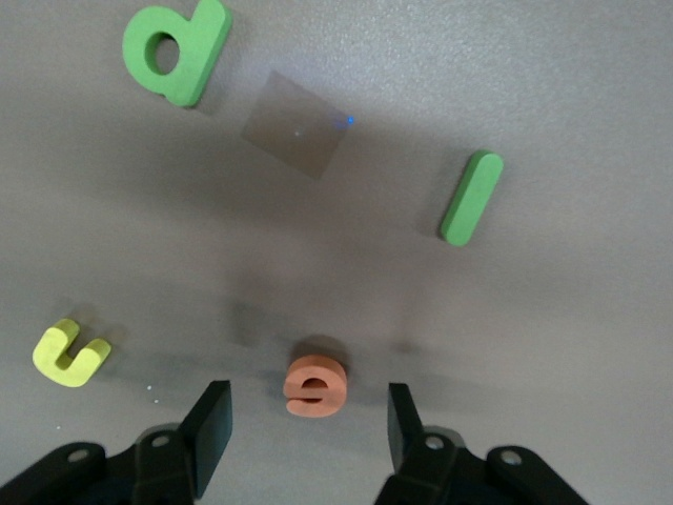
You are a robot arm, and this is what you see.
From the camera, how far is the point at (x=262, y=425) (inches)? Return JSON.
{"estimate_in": 7.0}
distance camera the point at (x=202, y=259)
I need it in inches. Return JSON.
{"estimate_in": 6.0}
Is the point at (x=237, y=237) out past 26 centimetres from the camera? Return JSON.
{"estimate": false}
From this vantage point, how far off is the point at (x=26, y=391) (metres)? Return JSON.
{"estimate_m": 0.175}
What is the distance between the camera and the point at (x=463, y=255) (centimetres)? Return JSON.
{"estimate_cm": 14.8}
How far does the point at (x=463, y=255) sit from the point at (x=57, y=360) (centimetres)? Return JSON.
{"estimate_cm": 16.3}
